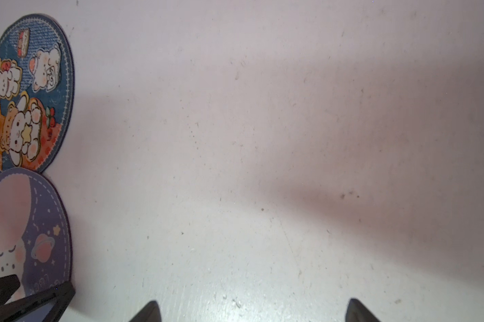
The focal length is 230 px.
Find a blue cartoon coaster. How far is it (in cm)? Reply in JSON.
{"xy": [28, 86], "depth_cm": 26.8}
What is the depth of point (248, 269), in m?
0.17
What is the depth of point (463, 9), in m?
0.13
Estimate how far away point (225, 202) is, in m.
0.17
